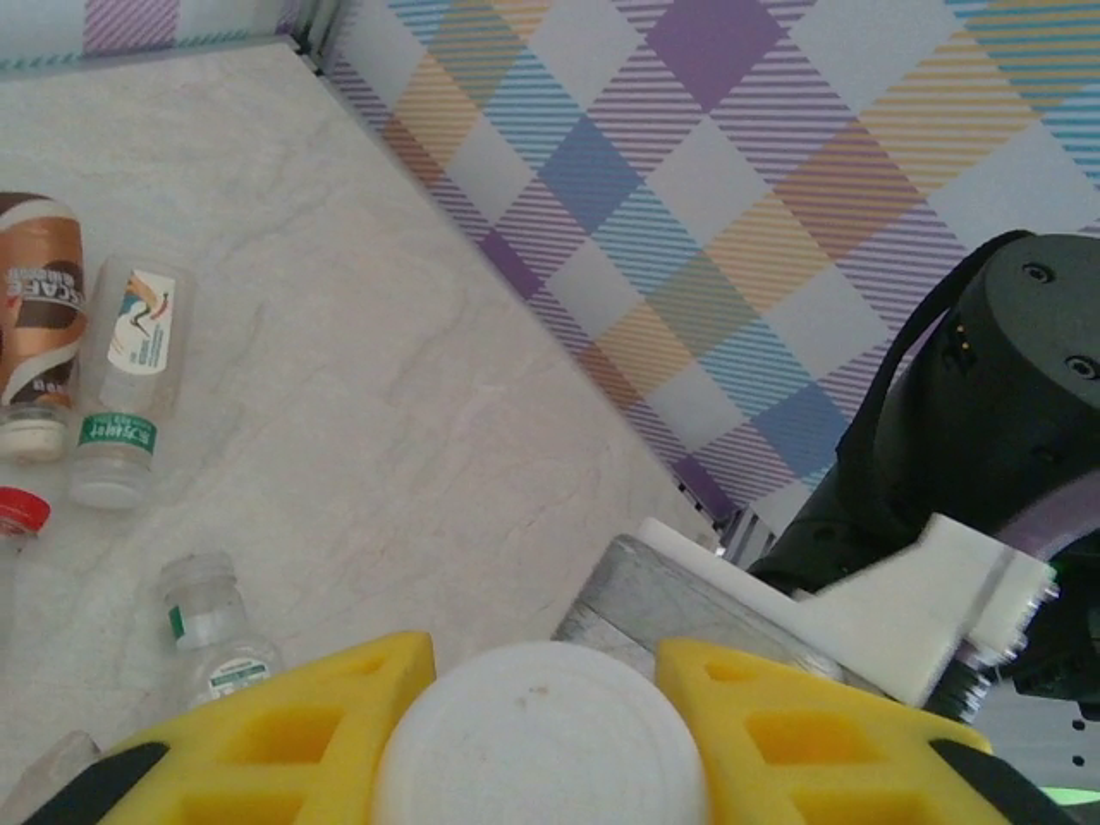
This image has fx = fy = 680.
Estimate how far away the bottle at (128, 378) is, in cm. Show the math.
Actual size ~ 16.5 cm
Endpoints: (107, 507), (148, 259)
Size in the image = sqrt((148 - 107)**2 + (507 - 259)**2) = 251 px
Depth = focal length * actual size / size in the image = 680 * 16.5 / 251 = 44.7 cm
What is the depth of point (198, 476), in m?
0.46
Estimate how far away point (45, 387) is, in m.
0.40
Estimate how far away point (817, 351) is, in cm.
65.9
